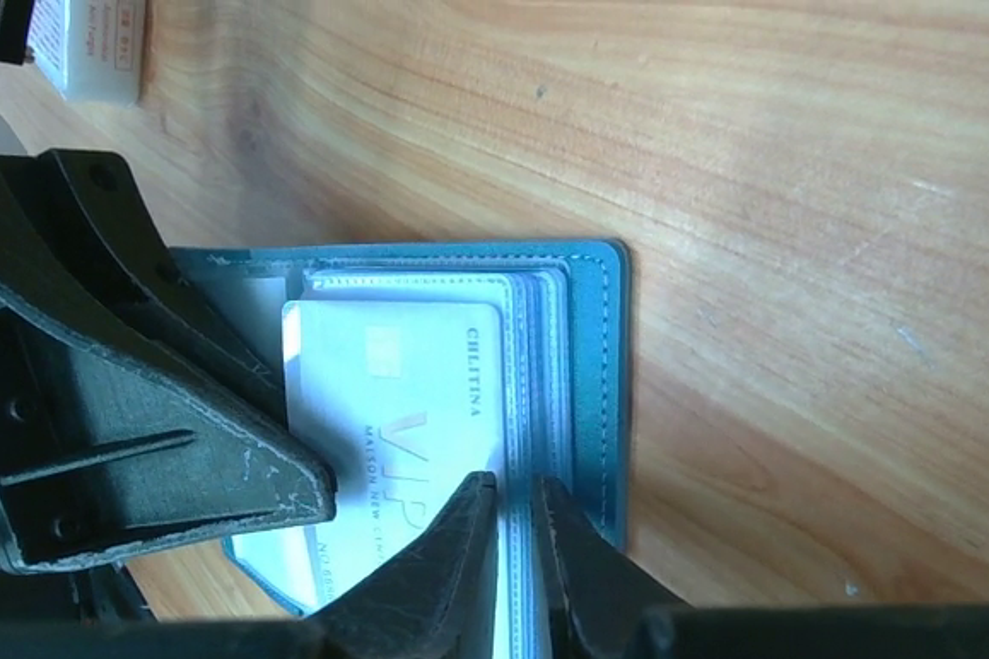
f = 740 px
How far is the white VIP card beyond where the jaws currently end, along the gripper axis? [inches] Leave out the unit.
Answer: 1.0
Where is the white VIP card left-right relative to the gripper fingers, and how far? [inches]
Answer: left: 0.9
